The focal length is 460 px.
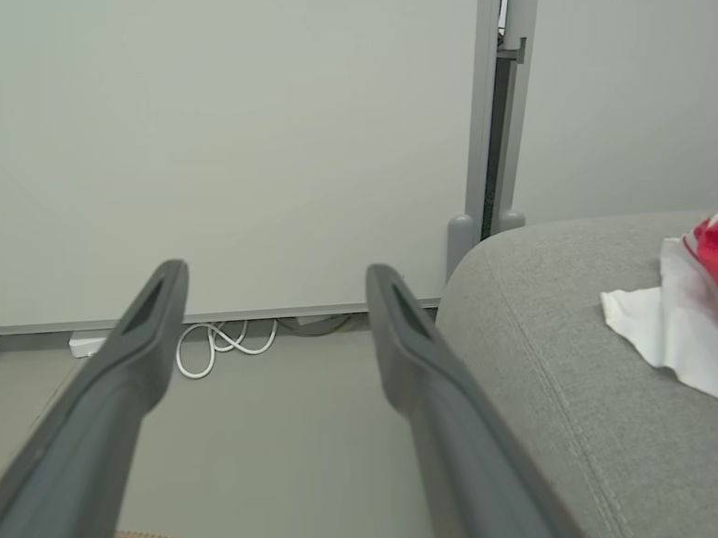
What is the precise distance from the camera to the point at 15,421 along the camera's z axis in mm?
699

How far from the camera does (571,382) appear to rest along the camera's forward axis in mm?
315

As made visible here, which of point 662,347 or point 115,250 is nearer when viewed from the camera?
point 662,347

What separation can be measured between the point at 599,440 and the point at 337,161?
529 mm

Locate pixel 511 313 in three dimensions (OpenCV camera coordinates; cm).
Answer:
(12.1, 3.7, 39.5)

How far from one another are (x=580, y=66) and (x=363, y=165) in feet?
1.076

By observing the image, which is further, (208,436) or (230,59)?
(208,436)

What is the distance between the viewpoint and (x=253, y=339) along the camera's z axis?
887 mm

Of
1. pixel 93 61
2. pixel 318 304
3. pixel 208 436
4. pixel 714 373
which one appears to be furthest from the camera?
pixel 318 304

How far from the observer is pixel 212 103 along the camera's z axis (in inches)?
25.16

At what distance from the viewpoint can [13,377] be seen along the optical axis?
793mm

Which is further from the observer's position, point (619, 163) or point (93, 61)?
point (619, 163)

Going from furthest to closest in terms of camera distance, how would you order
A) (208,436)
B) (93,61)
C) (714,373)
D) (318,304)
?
(318,304) > (208,436) > (93,61) > (714,373)

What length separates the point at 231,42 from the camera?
1.973ft

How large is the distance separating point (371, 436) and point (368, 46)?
1.850 ft

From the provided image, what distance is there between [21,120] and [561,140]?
831mm

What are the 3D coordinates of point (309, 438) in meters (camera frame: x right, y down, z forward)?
(-0.077, 0.258, 0.689)

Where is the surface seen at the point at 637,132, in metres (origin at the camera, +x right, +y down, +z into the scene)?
(0.407, -0.203, 0.730)

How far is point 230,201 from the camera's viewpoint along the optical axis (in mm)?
722

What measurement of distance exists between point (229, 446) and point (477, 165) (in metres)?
0.578

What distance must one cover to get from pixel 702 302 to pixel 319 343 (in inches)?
25.18

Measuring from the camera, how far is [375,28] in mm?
616

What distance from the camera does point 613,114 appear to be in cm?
71.3
